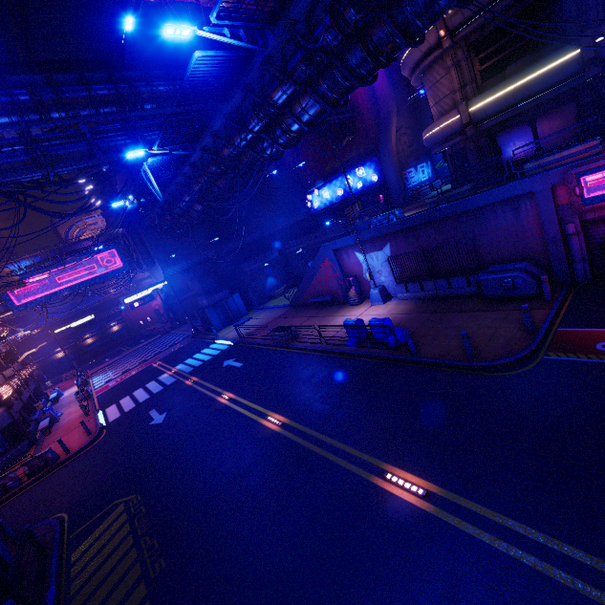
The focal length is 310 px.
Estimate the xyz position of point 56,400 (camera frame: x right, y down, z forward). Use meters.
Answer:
(-25.97, 10.41, 32.52)

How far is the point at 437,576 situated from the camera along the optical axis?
5.64m

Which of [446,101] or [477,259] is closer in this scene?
[477,259]

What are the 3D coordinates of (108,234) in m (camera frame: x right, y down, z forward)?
(-26.22, -9.18, 41.43)

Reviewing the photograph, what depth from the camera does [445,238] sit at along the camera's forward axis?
15.8 m

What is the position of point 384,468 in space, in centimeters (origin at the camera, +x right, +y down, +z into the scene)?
(222, 449, 828)

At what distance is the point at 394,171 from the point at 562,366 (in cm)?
2422

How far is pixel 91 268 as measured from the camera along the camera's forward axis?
42.4 metres

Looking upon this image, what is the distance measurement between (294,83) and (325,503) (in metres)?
13.6

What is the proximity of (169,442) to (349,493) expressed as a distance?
1014cm

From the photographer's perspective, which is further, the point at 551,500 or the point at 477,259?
the point at 477,259

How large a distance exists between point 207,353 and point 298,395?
15.4 meters

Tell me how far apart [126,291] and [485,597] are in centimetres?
7679

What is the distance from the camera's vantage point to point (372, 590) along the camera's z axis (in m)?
5.87

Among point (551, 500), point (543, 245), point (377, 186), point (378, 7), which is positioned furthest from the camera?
point (377, 186)

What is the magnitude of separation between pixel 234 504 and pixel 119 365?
118ft

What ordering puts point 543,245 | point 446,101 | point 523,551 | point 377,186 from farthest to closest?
point 377,186 → point 446,101 → point 543,245 → point 523,551

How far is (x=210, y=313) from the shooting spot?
104ft

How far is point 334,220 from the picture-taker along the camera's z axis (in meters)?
17.8

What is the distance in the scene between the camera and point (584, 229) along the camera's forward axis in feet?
40.0

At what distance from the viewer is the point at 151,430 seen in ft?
54.9

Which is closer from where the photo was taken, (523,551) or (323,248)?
(523,551)

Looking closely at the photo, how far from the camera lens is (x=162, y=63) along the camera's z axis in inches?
735
